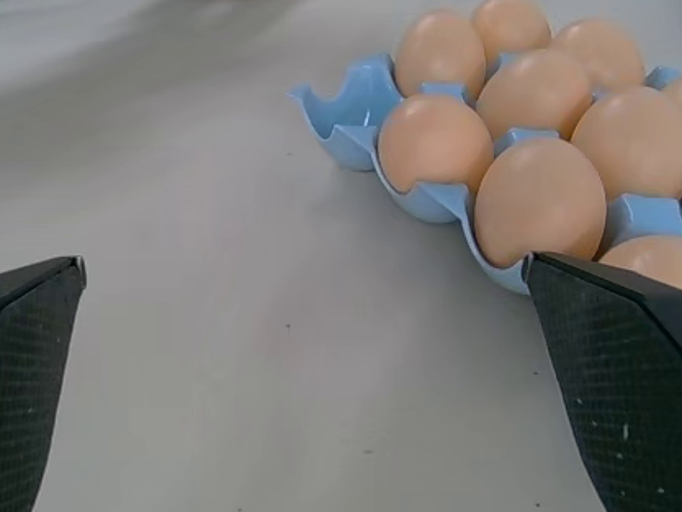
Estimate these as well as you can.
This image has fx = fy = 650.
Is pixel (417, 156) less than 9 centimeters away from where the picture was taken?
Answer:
nope
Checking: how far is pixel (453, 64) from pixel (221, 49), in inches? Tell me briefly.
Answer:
Measured in 3D, the distance from pixel (453, 64) to pixel (221, 49) is 5.4 inches.
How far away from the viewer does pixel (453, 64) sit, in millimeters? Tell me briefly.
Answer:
Looking through the camera, pixel (453, 64) is about 262 millimeters away.
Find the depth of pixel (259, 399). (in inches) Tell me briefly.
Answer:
Along the camera's viewing axis, pixel (259, 399) is 7.6 inches out.
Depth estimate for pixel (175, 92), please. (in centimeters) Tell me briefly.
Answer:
Pixel (175, 92) appears at a camera distance of 30.6 centimeters.
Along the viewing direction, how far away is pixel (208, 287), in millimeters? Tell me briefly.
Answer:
Along the camera's viewing axis, pixel (208, 287) is 220 millimeters out.
